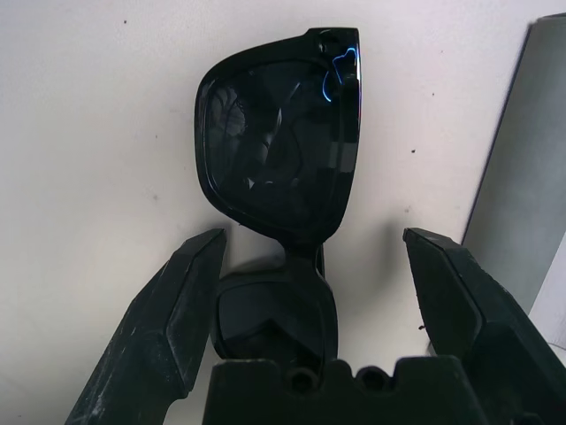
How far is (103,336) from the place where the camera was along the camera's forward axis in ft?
0.486

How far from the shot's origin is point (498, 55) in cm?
12.8

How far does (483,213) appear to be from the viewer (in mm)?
146

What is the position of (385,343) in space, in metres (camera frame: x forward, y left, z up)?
(0.180, -0.054, -0.067)

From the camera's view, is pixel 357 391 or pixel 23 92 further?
pixel 23 92

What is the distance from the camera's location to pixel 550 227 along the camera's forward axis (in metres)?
0.133

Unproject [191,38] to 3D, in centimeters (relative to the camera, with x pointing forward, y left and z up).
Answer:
(10.8, 2.8, 5.5)

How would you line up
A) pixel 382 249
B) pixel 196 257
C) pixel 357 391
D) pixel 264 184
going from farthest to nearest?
pixel 382 249 → pixel 264 184 → pixel 196 257 → pixel 357 391

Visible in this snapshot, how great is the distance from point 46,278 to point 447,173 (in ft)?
0.541

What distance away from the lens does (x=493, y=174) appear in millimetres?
140

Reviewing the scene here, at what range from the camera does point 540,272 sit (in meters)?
0.141

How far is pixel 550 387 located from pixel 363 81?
100 mm

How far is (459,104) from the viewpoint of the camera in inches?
5.24

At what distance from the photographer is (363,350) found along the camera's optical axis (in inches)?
7.06

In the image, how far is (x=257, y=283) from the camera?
140mm

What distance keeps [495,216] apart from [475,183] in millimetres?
16

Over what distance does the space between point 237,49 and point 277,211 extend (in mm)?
55

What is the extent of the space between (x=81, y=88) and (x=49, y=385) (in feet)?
0.429

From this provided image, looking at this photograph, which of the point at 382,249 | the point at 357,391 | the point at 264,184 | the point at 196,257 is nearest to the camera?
the point at 357,391

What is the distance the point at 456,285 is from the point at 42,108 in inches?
5.23

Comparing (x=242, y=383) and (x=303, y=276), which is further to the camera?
(x=303, y=276)

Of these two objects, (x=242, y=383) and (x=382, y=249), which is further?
(x=382, y=249)

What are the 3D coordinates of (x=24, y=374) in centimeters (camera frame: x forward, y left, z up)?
(14.9, 11.0, -6.9)
